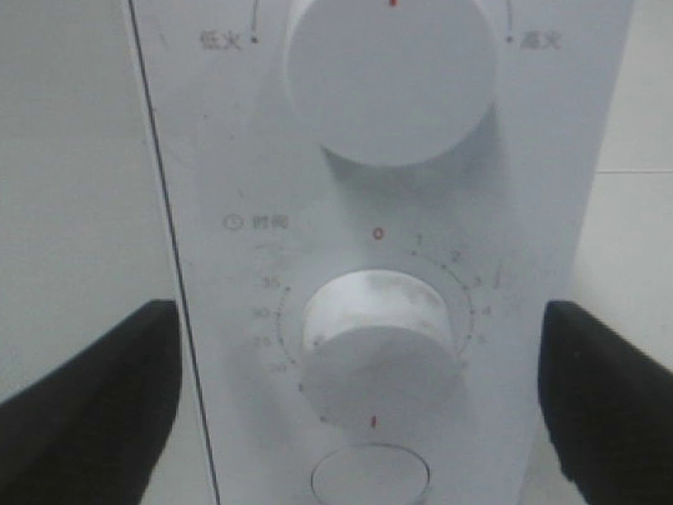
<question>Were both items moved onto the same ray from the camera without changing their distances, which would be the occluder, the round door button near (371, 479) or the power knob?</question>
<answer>The power knob</answer>
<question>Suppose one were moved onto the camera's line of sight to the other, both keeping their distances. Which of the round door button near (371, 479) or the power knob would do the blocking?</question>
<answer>The power knob</answer>
